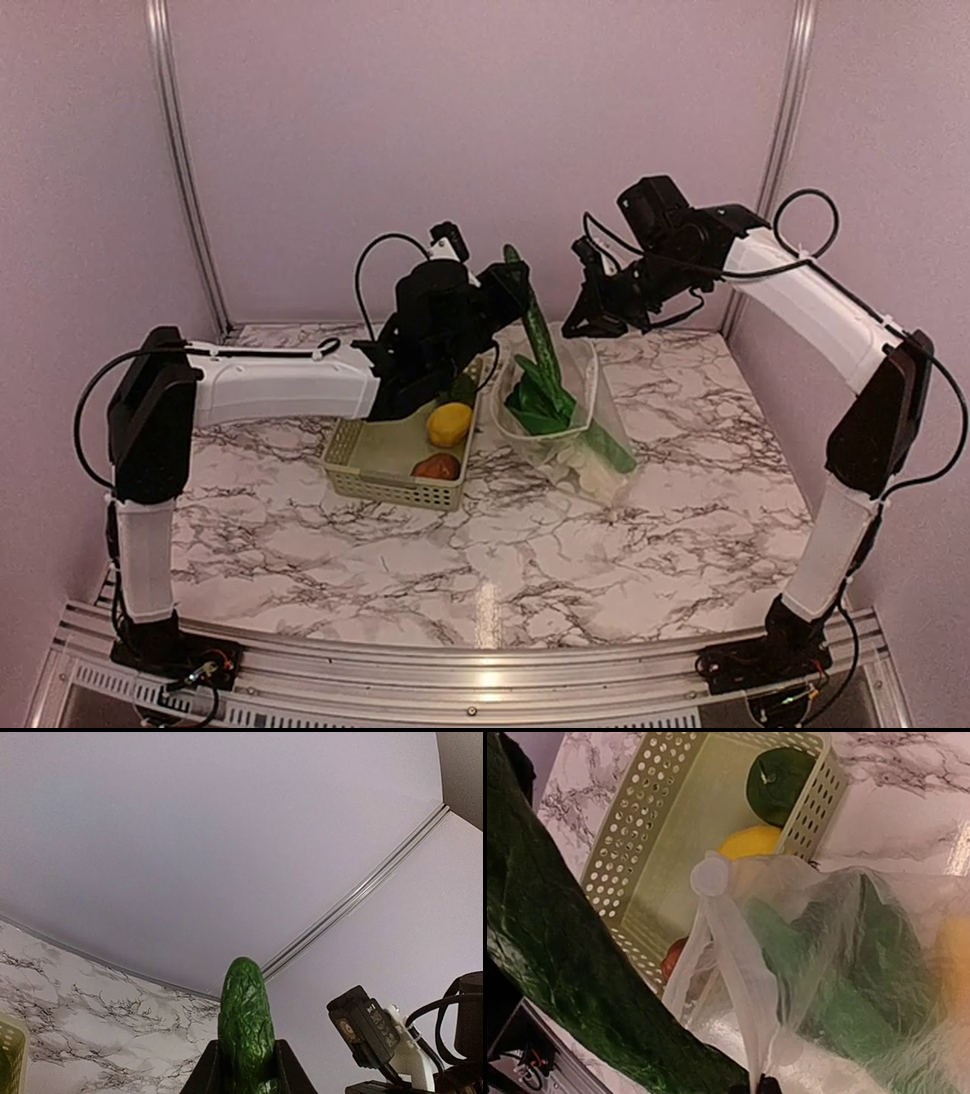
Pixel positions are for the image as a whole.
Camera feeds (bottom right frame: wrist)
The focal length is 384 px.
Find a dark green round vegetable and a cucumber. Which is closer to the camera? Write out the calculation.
Dark green round vegetable: at (781, 778), depth ≈ 31.6 cm
Cucumber: at (517, 917), depth ≈ 6.9 cm
Depths: 6.9 < 31.6
Answer: cucumber
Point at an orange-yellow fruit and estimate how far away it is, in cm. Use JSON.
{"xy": [967, 963], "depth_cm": 26.5}
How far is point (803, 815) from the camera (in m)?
0.288
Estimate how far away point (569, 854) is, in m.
0.560
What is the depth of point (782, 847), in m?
0.289
